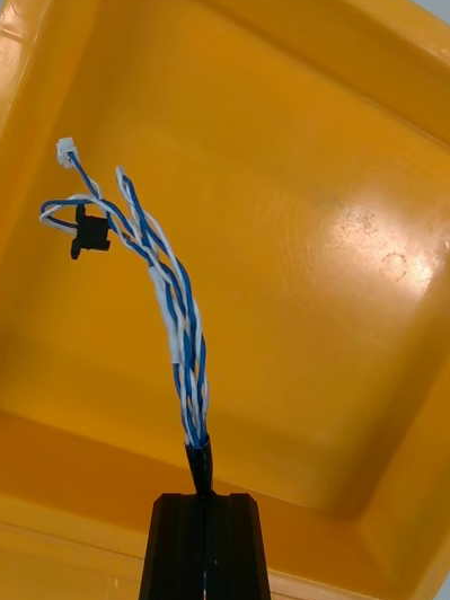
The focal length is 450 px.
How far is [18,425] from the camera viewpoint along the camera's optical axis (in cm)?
26.7

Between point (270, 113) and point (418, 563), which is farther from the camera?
point (418, 563)

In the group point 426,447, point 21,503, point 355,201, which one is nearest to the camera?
point 21,503

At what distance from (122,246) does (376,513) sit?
264mm

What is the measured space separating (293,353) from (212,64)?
7.21 inches

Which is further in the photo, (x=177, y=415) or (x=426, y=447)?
(x=426, y=447)

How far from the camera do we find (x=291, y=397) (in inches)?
12.03

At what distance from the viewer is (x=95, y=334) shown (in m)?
0.270

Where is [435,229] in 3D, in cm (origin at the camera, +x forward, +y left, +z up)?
(29.6, -13.9, 4.6)

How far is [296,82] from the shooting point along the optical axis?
0.843 feet

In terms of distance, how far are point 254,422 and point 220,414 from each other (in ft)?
0.081

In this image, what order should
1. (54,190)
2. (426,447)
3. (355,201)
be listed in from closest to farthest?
(54,190), (355,201), (426,447)

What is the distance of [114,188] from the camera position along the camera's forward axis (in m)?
0.253

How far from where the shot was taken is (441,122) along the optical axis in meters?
0.262

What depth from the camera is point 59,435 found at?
27.6 centimetres

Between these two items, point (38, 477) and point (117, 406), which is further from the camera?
point (117, 406)

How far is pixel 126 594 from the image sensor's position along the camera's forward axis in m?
0.319

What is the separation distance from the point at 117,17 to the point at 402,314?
251 millimetres

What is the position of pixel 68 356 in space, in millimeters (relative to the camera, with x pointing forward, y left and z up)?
(270, 96, -35)

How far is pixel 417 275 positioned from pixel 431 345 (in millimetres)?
53

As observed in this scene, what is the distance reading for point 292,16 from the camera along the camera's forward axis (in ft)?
0.724

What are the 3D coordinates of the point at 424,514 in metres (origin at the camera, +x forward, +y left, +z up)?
(0.299, -0.131, -0.142)

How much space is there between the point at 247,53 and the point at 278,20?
25 mm
